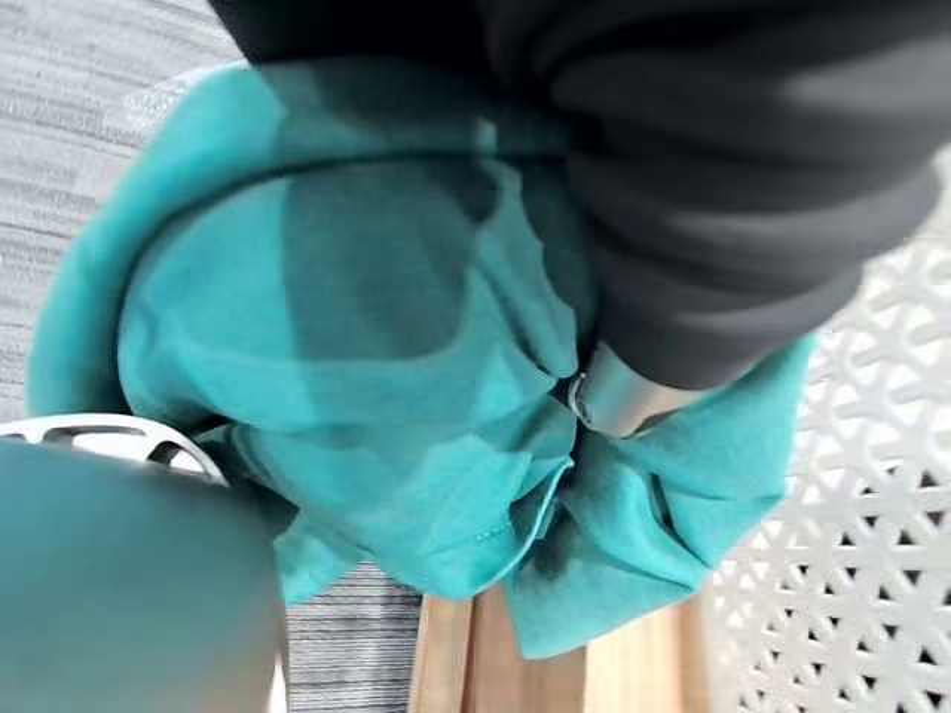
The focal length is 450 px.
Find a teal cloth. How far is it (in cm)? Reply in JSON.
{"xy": [335, 266], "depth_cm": 7.2}
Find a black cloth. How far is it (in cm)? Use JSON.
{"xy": [761, 137], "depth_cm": 4.6}
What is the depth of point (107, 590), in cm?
7.2
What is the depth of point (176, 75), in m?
0.59
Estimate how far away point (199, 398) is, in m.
0.08
